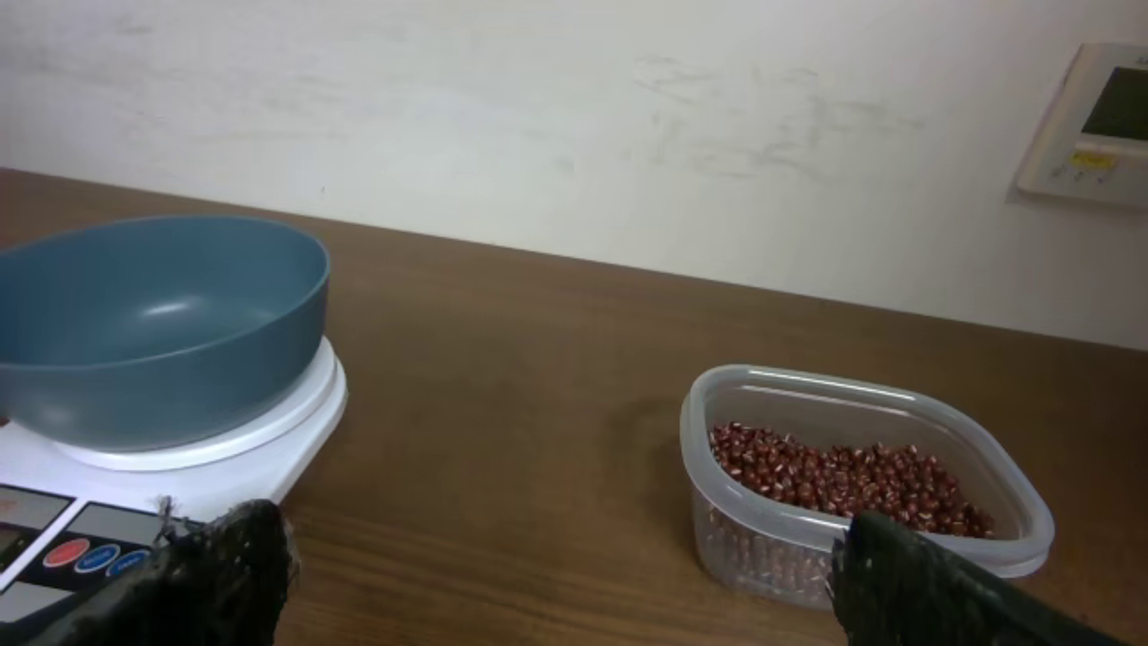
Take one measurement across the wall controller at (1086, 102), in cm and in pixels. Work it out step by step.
True size ≈ 12.9 cm
Edges: (1082, 198), (1089, 44)
Size in pixels = √((1089 - 1082)² + (198 - 44)²) = 154 px
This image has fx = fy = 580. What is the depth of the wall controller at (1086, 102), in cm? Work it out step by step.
Distance from the camera = focal length · true size / size in pixels = 580 · 12.9 / 154 = 48.6 cm
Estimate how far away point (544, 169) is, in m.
0.59
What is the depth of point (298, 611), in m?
0.26
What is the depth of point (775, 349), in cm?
51.1
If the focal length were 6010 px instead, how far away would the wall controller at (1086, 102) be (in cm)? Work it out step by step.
Distance from the camera = focal length · true size / size in pixels = 6010 · 12.9 / 154 = 503.4 cm
